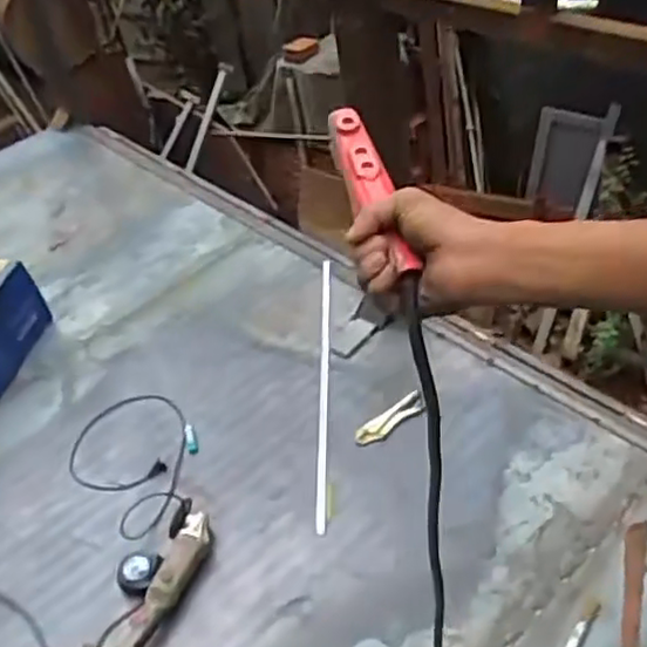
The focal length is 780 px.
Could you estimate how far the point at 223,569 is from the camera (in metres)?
1.703

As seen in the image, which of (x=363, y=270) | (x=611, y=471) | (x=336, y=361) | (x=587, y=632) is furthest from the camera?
(x=336, y=361)

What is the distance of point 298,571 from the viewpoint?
1700mm

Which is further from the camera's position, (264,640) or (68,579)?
(68,579)

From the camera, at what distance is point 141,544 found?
5.895 feet

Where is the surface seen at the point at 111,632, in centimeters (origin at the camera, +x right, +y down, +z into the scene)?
(-43.3, 63.3, 165.0)

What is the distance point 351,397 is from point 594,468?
64.6cm

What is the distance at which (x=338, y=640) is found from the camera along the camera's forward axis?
5.146 ft

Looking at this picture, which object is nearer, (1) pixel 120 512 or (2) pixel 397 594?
(2) pixel 397 594

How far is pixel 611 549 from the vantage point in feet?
5.273

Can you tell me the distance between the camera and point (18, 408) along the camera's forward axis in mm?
2161

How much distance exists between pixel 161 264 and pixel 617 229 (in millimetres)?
2213

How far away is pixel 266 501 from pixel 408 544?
0.349 m

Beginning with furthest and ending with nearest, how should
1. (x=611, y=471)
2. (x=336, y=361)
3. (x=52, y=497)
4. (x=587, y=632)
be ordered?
(x=336, y=361), (x=52, y=497), (x=611, y=471), (x=587, y=632)

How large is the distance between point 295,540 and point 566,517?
59.3cm

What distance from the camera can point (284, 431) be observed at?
202.2cm

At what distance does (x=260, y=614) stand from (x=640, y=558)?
0.780 metres

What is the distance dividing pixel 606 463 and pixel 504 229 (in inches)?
55.74

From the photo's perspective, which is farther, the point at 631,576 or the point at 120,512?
the point at 120,512

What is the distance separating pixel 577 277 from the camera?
1.669 feet

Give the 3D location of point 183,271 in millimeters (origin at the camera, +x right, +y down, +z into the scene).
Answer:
(-462, -174, 2583)

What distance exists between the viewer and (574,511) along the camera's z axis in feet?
5.545

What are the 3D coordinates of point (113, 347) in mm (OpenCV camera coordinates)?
(-612, 68, 2296)
